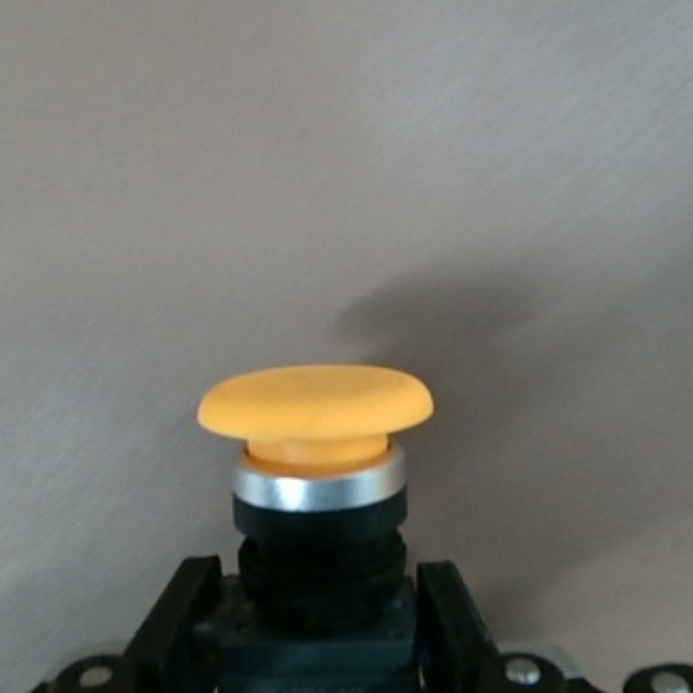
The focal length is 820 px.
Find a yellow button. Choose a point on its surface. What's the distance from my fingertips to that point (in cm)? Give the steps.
Where the fingertips would meet: pixel (320, 599), depth ≈ 16.4 cm
Yellow button: pixel (307, 419), depth ≈ 13.0 cm
Forward = object depth - fingertip depth = 13.0 - 16.4 = -3.4 cm
Right of the fingertips ≈ 0.0 cm
Down from the fingertips ≈ -4.1 cm
Total distance = √(forward² + right² + down²) = √((-3.4)² + 0.0² + (-4.1)²) = 5.3 cm
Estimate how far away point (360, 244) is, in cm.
17.5
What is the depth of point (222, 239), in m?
0.178
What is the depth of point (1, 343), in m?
0.184
